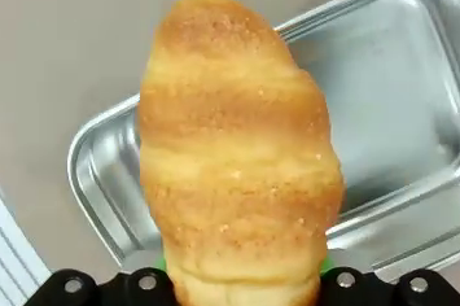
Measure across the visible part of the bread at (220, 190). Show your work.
True size: about 4.3 cm
Endpoints: (149, 207), (339, 164)
Size in pixels = sqrt((339 - 149)^2 + (207 - 164)^2) = 195 px
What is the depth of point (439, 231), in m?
0.202
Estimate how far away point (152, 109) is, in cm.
10.0
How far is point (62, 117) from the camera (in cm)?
24.6
